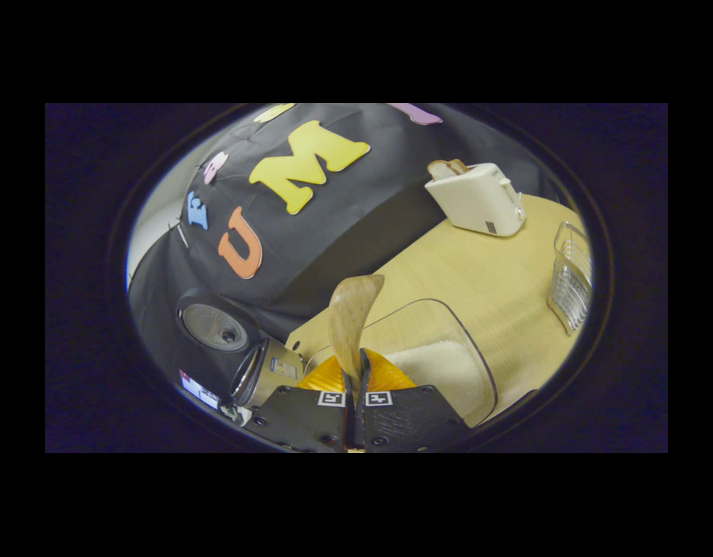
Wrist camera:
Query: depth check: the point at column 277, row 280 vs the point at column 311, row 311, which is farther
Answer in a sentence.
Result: The point at column 311, row 311 is the more distant one.
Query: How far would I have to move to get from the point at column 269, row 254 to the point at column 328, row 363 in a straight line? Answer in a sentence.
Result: My estimate is 59.6cm.
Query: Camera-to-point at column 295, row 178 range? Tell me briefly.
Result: 36.1cm or so.
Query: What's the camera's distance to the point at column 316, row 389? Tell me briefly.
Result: 8.0cm, roughly.
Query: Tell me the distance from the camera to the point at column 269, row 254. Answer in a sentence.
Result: The point at column 269, row 254 sits about 55.9cm away.
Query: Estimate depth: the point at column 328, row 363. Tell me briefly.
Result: Depth: 11.2cm.
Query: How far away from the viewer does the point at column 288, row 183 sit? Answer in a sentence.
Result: It's 37.5cm away.
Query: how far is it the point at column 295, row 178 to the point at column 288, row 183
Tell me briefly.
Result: 3.3cm
